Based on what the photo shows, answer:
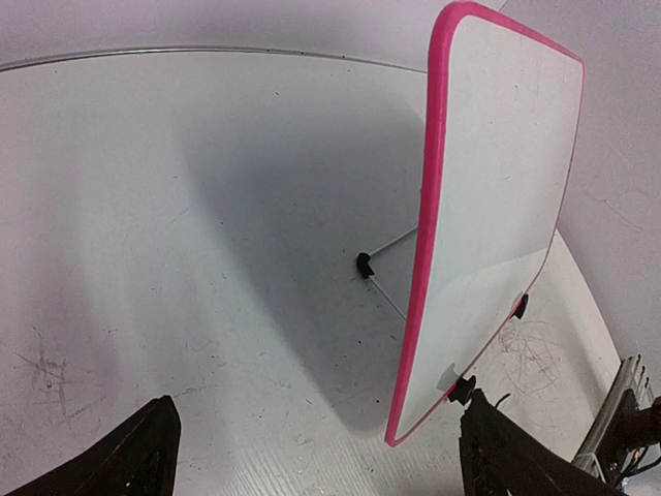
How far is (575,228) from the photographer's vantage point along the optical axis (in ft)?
1.837

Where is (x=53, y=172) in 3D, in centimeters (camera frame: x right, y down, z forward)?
(-24.7, -6.4, 25.5)

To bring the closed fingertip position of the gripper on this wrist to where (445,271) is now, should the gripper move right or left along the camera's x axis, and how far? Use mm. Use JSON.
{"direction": "right", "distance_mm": 58}

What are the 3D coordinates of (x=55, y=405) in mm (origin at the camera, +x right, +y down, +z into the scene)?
(-184, 113, 177)

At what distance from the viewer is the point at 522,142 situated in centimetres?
18.5

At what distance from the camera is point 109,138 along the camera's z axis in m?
0.295

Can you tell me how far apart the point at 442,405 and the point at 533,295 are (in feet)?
0.817

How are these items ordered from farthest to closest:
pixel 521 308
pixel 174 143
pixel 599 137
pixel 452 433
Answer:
pixel 599 137 > pixel 521 308 > pixel 174 143 > pixel 452 433

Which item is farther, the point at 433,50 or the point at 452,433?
the point at 452,433

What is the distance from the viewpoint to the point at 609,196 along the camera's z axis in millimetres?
494

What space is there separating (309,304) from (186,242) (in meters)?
0.117

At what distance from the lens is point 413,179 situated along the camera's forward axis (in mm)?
444

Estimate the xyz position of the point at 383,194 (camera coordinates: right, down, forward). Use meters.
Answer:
(0.072, -0.055, 0.404)

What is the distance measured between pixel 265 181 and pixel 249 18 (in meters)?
0.284

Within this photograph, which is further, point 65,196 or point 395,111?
point 395,111

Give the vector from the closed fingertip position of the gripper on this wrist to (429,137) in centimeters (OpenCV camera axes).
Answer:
(3.8, -8.9, 2.4)

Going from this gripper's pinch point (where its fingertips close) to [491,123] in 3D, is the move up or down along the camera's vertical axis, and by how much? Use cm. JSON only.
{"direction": "up", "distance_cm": 10.6}

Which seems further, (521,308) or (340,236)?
(521,308)

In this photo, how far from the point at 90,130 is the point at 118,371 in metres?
0.236

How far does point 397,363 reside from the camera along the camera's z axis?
0.988 feet

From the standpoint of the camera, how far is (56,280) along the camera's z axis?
217 mm

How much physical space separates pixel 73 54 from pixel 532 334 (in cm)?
71.0

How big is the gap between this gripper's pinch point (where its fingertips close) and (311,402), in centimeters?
17.7

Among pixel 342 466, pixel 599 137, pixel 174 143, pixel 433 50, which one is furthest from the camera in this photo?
pixel 599 137

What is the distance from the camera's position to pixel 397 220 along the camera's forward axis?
0.391m

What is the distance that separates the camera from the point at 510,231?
22.3cm

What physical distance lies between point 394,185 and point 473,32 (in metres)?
0.314
